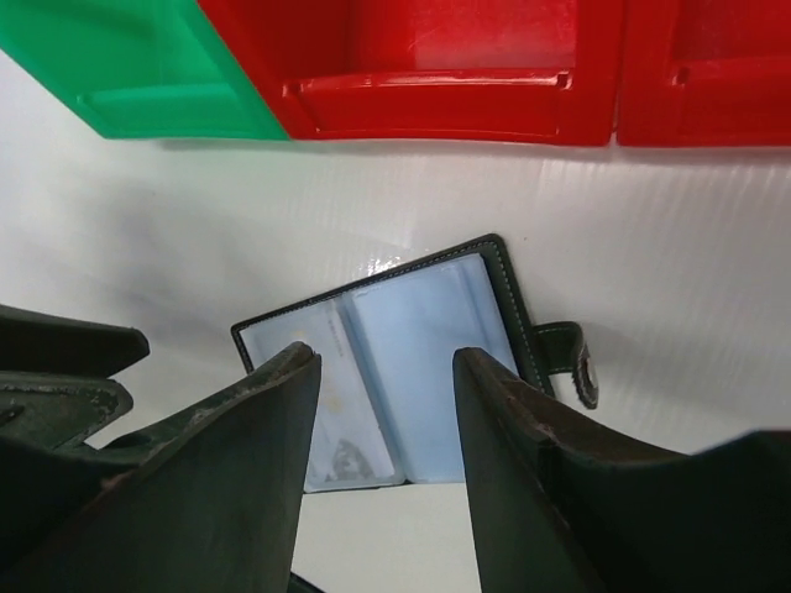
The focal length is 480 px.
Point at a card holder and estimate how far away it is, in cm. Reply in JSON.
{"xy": [386, 332], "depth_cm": 22.2}
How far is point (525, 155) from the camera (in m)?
0.183
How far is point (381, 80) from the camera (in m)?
0.152
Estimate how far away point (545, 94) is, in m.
0.136
